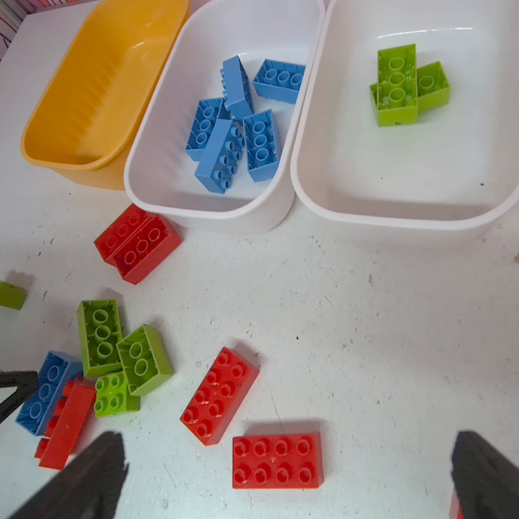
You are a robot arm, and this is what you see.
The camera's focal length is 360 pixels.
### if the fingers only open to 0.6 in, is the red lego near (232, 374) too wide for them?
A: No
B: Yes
B

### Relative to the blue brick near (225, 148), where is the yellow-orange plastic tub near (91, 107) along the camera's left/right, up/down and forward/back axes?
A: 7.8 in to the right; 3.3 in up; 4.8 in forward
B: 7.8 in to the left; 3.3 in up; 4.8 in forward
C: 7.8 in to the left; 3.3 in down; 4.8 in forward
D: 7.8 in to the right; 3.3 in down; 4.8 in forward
B

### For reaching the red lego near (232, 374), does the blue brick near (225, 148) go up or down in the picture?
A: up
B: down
B

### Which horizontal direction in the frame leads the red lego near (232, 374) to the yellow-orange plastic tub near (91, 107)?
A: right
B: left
B

